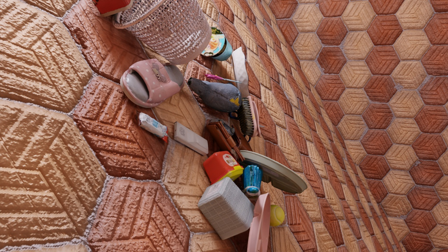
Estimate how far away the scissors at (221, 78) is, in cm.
109.0
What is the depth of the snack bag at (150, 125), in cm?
73.8
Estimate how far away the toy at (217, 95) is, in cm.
104.5
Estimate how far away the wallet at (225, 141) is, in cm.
92.9
